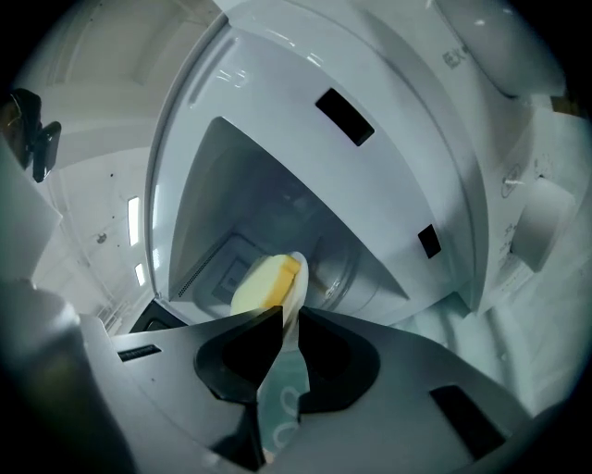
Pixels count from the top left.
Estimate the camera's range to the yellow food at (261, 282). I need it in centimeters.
14.2 centimeters

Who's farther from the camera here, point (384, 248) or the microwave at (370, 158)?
Point (384, 248)

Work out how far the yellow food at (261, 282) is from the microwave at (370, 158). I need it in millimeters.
141 millimeters

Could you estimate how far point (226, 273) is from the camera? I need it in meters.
0.318 meters

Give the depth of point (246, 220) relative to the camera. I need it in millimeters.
381 millimeters

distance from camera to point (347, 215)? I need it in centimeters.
6.3 centimeters

